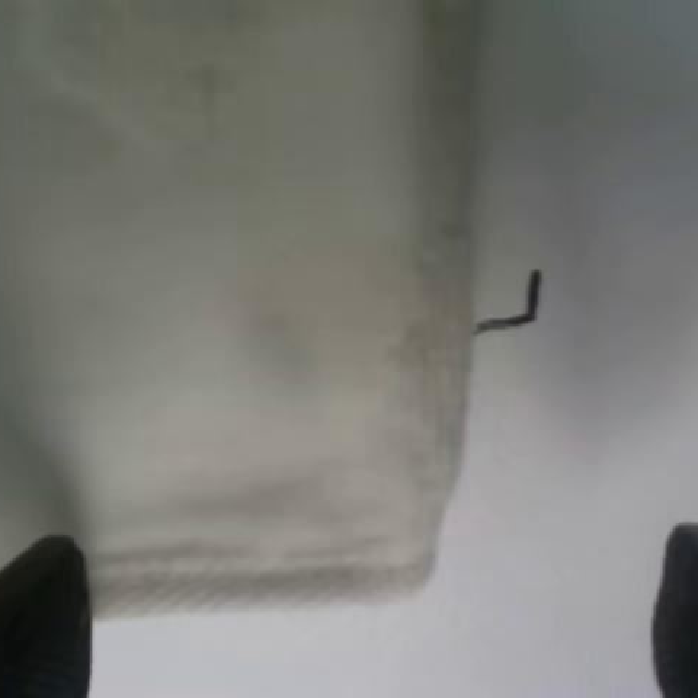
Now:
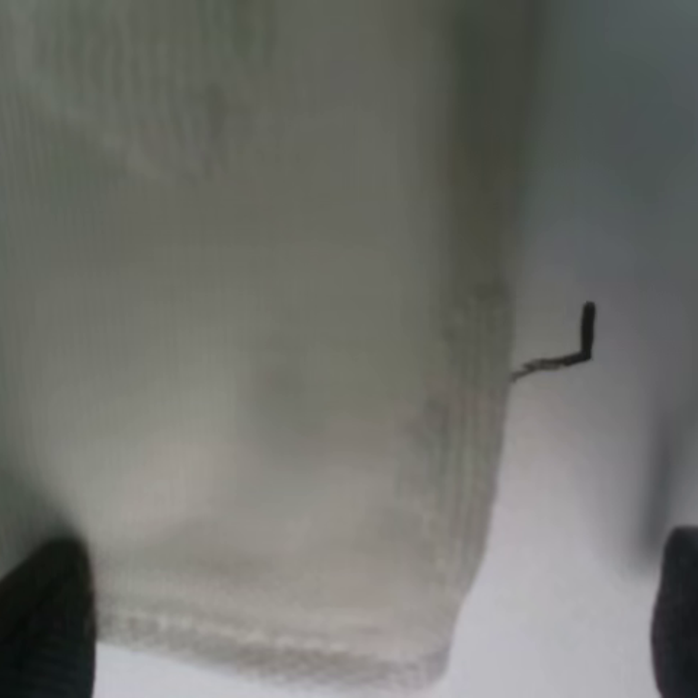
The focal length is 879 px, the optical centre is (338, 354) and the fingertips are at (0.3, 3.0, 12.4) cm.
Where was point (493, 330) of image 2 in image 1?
[460, 265]
